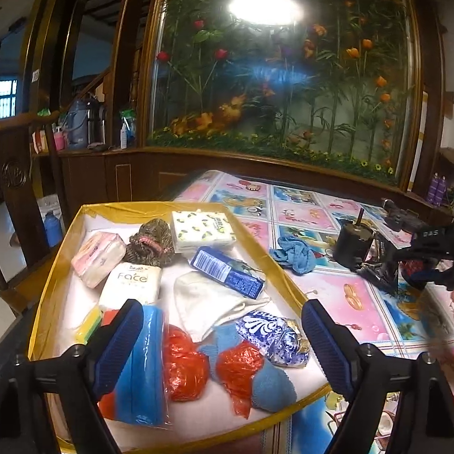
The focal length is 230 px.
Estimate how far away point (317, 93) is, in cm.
116.1
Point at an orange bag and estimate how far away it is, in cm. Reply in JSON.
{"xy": [239, 363], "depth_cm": 13.9}
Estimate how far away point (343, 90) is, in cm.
111.2
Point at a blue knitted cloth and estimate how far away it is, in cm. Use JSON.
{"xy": [293, 254], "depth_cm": 30.5}
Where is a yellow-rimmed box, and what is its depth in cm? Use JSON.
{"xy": [207, 422], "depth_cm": 12.7}
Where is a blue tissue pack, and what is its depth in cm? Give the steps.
Location: (230, 272)
Edge pixels: (195, 254), (262, 289)
Span in the image = sqrt((262 - 195)**2 + (289 - 254)**2) = 76 px
Physical span ~ 7.4 cm
Distance = focal length * physical span / span in the image = 230 * 7.4 / 76 = 22.4 cm
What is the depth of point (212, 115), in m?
1.291
